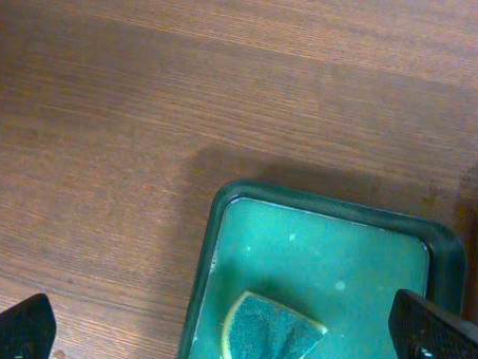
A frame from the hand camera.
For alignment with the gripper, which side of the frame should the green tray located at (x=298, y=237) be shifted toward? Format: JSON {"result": "left"}
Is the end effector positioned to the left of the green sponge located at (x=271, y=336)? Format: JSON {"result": true}
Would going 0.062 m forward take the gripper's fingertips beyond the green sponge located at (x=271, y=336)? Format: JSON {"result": false}
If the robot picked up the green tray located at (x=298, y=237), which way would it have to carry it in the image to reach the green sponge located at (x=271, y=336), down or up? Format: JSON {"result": "down"}
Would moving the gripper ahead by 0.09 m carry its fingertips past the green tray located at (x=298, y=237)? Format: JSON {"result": false}
